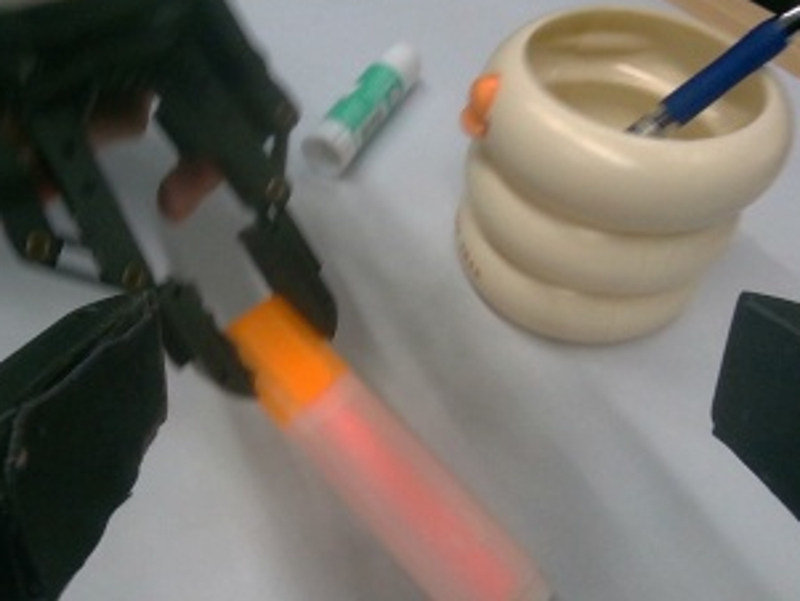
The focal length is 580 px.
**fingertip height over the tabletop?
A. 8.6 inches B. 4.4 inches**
B

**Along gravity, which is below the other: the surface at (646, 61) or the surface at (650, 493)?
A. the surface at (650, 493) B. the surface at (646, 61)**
A

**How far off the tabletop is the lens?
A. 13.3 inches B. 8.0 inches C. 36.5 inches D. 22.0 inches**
B

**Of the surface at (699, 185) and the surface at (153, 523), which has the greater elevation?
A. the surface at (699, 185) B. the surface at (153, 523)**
A

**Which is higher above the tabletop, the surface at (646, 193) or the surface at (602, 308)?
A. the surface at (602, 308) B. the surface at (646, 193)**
B

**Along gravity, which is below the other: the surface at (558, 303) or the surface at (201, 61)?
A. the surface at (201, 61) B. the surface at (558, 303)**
B

